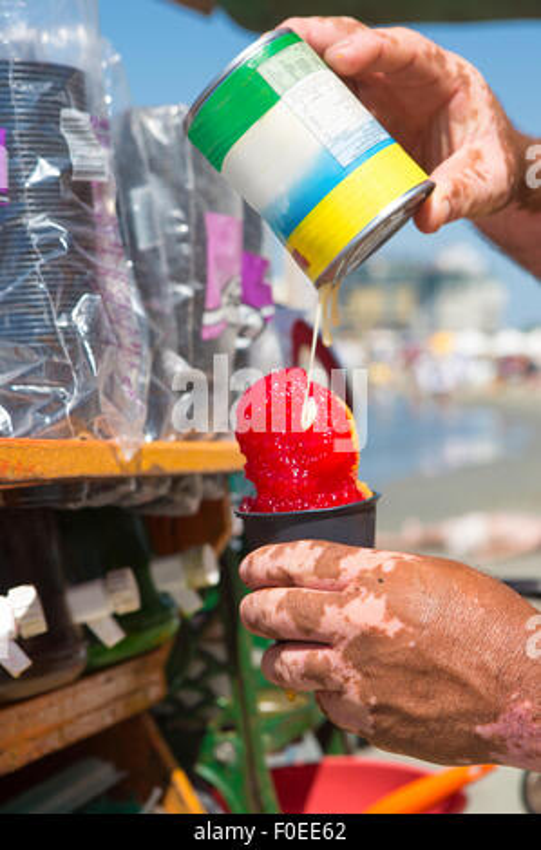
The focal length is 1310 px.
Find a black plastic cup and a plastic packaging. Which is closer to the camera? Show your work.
Black plastic cup: at (313, 525), depth ≈ 72.3 cm
Plastic packaging: at (158, 245), depth ≈ 92.7 cm
Comparison: 72.3 < 92.7
Closer: black plastic cup
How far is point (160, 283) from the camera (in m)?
0.929
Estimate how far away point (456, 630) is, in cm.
70.5
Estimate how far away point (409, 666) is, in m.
0.705
